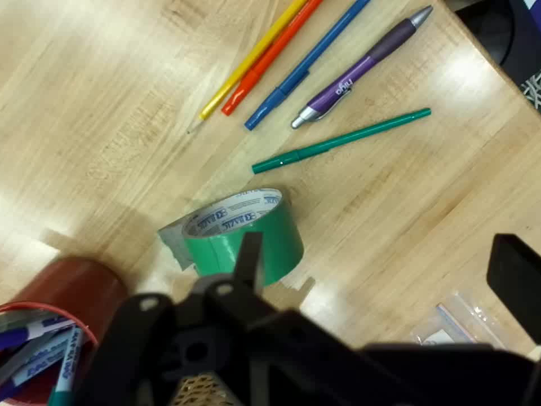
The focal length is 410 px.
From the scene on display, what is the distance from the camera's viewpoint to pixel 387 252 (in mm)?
376

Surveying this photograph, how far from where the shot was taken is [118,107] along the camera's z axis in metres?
0.326

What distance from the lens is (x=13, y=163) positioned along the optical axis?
1.109 feet

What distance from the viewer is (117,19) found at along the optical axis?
0.305m

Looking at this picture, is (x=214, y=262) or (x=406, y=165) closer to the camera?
(x=214, y=262)

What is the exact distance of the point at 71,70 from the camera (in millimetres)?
316

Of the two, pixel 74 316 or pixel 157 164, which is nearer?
pixel 74 316

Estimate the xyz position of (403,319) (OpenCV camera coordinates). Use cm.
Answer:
(13.2, 11.5, 40.0)

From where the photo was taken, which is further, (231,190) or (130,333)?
(231,190)

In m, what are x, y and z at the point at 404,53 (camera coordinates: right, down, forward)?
(0.105, -0.118, 0.318)

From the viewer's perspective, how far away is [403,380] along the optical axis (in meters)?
0.079

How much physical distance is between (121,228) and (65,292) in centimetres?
7.0

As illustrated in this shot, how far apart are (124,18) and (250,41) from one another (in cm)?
9.0

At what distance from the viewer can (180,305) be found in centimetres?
11.6

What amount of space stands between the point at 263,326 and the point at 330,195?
0.893ft

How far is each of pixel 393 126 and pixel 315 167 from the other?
72 mm

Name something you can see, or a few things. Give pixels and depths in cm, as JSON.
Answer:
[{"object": "green tape roll", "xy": [282, 243], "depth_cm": 28.9}, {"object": "teal-capped marker", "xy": [69, 363], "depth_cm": 29.7}]

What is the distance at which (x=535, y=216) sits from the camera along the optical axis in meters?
0.370
